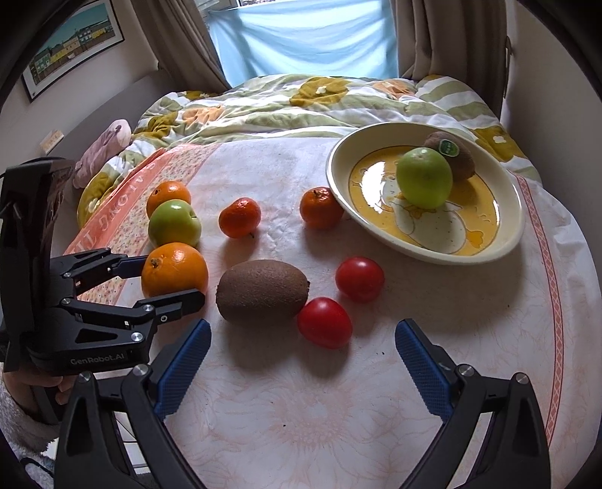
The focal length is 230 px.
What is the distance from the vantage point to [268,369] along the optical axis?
14.4 cm

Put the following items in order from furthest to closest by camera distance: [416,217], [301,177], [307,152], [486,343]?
[307,152], [301,177], [416,217], [486,343]

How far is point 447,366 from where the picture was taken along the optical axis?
68 mm

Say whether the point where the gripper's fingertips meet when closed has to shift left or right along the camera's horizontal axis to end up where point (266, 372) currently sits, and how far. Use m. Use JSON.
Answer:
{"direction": "left", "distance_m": 0.025}

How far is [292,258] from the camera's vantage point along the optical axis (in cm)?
19.0

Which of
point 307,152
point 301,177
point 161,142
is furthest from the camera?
point 161,142

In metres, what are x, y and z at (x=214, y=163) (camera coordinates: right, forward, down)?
(-0.129, 0.304, -0.138)

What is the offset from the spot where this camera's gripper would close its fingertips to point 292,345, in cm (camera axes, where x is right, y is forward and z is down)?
(-0.7, 2.2, 2.4)

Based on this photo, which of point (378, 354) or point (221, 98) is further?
point (221, 98)

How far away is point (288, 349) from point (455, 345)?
0.390 feet

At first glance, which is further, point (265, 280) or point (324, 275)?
point (324, 275)

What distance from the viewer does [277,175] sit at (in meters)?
0.254

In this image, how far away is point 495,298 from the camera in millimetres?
135

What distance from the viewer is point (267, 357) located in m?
0.149

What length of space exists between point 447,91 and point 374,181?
90.6cm

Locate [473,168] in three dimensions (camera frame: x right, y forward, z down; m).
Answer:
(0.176, 0.174, -0.091)

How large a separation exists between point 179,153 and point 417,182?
1.338ft

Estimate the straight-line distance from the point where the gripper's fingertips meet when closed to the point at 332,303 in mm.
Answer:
23

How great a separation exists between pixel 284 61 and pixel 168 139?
883 millimetres

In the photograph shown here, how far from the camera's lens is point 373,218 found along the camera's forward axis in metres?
0.189

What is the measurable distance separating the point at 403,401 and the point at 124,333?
0.552 ft

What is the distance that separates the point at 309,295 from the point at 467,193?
0.191 m

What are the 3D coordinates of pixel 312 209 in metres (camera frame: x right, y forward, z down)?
(0.009, 0.181, -0.038)

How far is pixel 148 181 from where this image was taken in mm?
334

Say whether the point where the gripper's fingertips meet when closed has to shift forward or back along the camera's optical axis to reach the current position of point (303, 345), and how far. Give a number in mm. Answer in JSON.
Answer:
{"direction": "forward", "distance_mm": 21}

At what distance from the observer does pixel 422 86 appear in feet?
2.426

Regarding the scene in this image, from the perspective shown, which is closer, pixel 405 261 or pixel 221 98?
pixel 405 261
